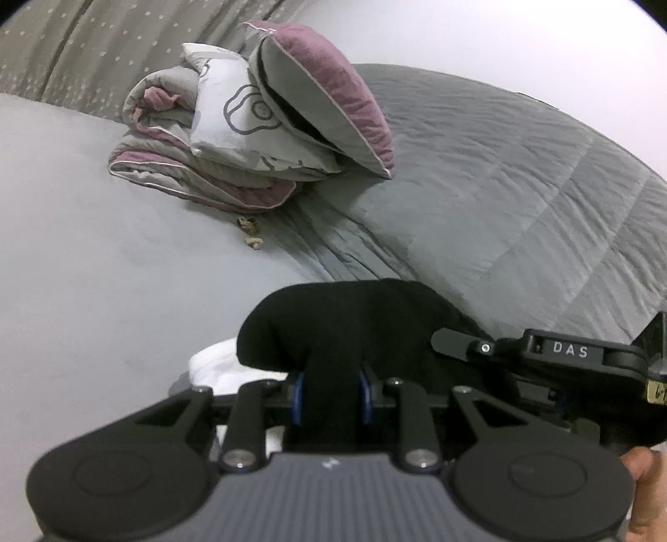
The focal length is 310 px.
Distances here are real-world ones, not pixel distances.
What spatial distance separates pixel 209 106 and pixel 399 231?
1.519ft

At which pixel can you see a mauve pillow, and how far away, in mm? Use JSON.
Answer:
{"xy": [325, 88], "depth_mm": 460}

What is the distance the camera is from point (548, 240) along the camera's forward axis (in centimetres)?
42.7

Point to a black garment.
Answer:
[350, 321]

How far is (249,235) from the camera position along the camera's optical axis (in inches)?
25.88

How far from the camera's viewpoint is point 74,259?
28.4 centimetres

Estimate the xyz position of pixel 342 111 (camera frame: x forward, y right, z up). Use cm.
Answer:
(50.7, 2.2, 33.7)

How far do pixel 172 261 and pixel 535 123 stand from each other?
75.8cm

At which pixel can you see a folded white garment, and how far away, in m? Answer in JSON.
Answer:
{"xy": [225, 371], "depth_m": 0.209}

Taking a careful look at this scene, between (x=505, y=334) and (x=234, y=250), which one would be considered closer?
(x=505, y=334)

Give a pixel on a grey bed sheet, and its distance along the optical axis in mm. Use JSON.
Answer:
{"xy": [104, 250], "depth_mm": 335}

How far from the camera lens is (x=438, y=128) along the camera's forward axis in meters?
0.640

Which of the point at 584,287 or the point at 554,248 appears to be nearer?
the point at 584,287

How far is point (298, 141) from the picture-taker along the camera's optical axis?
2.072ft

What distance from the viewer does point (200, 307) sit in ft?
1.214

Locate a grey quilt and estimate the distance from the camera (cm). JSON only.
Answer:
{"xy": [521, 200], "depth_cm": 47.6}

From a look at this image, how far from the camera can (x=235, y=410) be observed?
0.261ft

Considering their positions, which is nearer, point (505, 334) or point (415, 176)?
point (505, 334)

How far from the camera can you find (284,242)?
715 millimetres

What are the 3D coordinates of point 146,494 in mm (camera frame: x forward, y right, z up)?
(43, -36, -39)

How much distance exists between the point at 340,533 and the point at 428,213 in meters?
0.586

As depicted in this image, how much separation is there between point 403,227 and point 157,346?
468 millimetres
